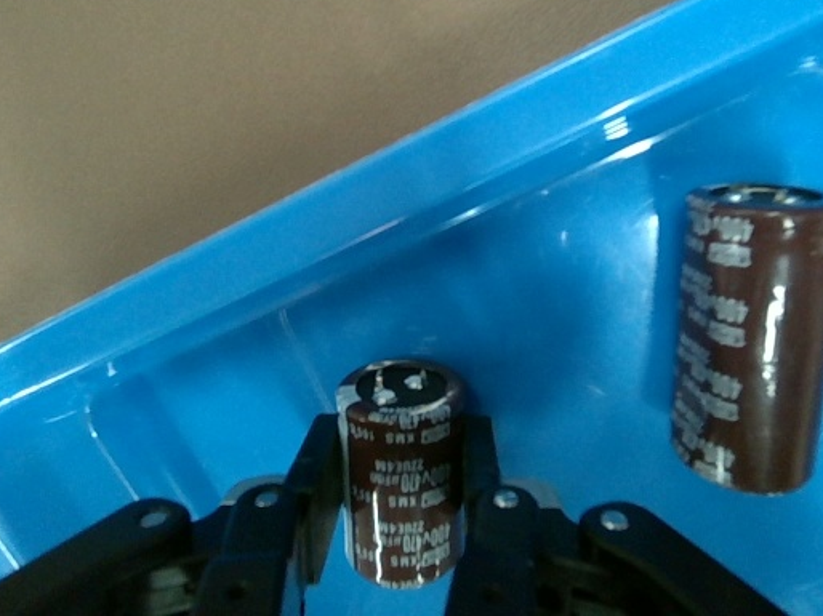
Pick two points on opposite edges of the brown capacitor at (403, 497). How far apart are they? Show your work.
Real size ≈ 5.2 cm
Edges: (397, 360), (407, 587)
Apparent size = √((407 − 397)² + (587 − 360)²) = 227 px
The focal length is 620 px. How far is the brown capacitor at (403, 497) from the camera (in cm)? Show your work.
Distance = focal length × real size ÷ apparent size = 620 × 5.2 ÷ 227 = 14.2 cm
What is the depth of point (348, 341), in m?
0.162
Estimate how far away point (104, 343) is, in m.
0.136
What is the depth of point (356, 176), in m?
0.120
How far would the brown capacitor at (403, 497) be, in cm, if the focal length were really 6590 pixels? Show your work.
Distance = focal length × real size ÷ apparent size = 6590 × 5.2 ÷ 227 = 151.0 cm
